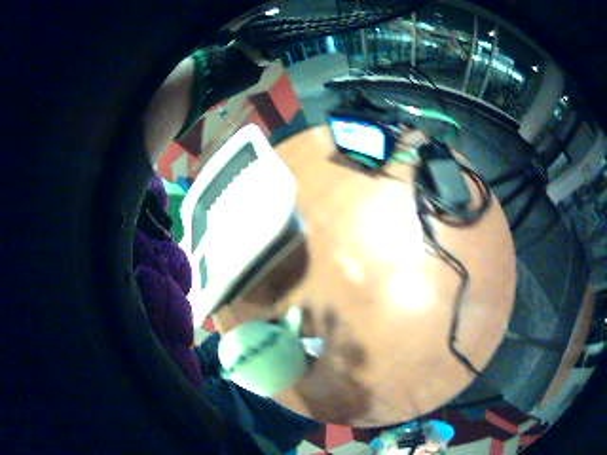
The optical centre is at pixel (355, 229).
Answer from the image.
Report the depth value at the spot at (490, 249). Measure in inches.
8.1 inches
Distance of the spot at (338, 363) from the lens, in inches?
7.5 inches
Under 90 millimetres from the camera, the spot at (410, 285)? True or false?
false
